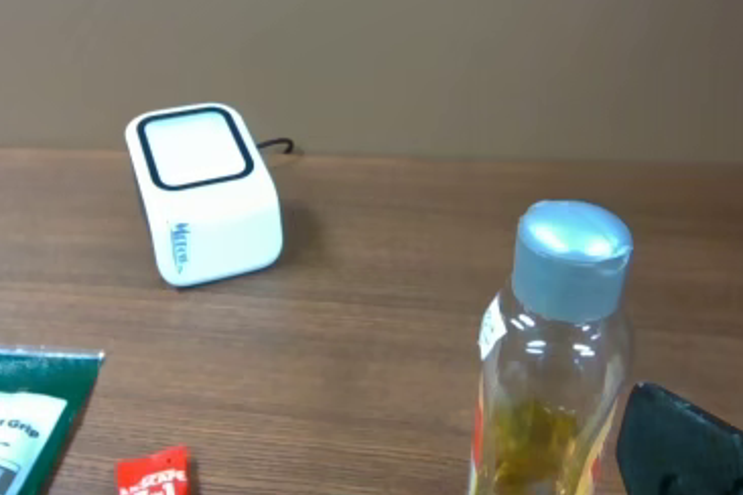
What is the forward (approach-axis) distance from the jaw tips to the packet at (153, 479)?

14 cm

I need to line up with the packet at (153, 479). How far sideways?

7 cm to the left

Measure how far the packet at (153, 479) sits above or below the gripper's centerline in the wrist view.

18 cm down

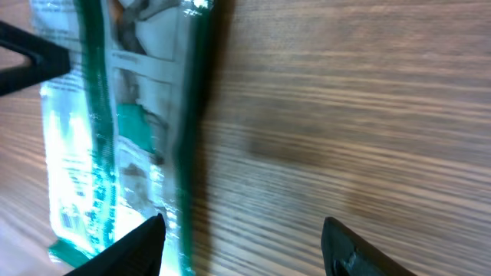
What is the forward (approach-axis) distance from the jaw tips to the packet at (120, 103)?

6 cm

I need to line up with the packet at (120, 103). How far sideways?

7 cm to the left

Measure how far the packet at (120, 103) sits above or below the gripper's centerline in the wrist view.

3 cm up

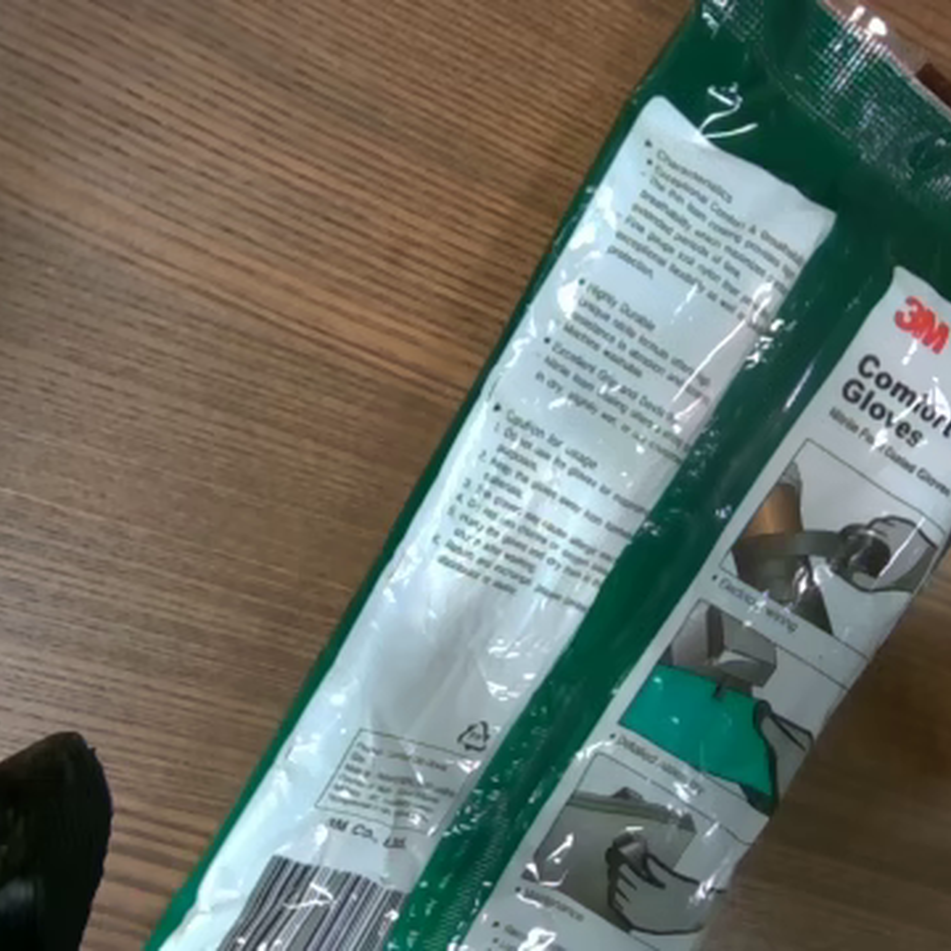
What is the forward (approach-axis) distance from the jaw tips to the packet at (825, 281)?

13 cm

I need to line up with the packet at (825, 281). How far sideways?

6 cm to the right

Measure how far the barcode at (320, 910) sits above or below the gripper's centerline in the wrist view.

11 cm down

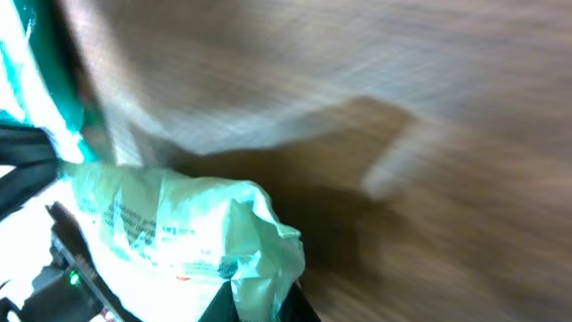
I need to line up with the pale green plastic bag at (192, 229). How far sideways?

2 cm to the left

